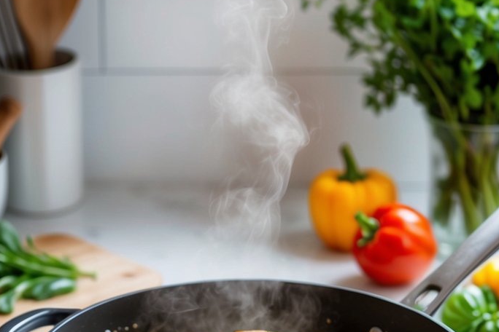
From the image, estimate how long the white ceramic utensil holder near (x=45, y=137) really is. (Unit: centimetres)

Around 15.4 cm, longest side.

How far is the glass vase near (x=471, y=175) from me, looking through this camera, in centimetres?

Roughly 146.5 cm.

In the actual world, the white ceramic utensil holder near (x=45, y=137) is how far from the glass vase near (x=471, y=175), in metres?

Somewhere around 0.397 m.

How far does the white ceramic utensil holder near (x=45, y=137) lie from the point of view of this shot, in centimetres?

Around 151.1 cm.

